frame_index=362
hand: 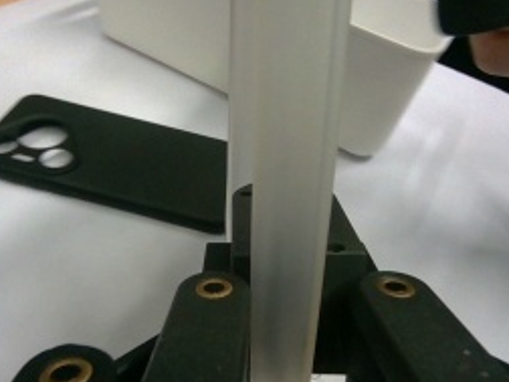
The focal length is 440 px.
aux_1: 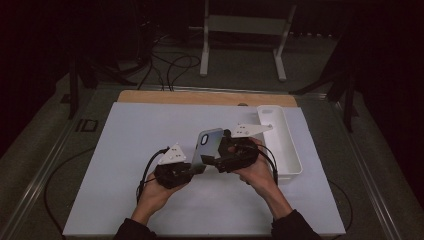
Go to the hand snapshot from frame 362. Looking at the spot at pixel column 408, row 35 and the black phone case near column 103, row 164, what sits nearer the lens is the black phone case near column 103, row 164.
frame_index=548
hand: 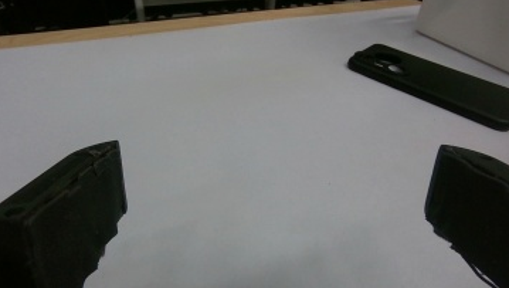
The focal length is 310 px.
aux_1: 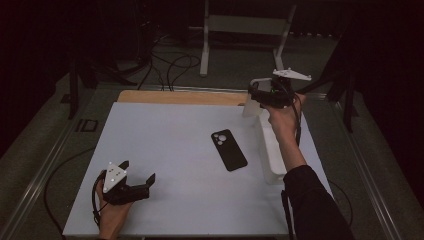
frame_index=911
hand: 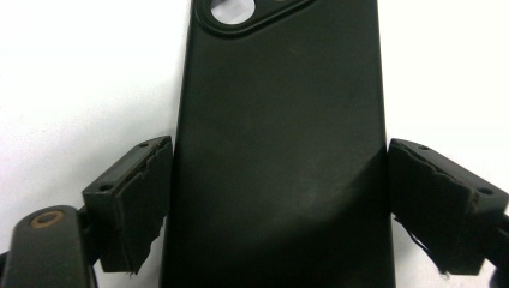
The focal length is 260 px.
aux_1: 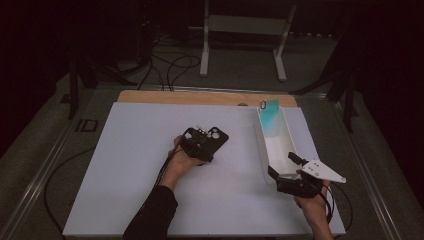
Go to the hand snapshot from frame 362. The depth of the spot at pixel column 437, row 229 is 30.2 cm.
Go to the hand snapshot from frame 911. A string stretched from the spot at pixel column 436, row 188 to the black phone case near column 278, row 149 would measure 4.4 cm.
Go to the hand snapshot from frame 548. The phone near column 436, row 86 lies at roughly 30.9 cm from the camera.
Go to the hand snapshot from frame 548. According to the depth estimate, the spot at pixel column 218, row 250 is 16.8 cm from the camera.
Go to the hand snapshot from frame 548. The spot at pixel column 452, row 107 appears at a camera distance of 29.1 cm.
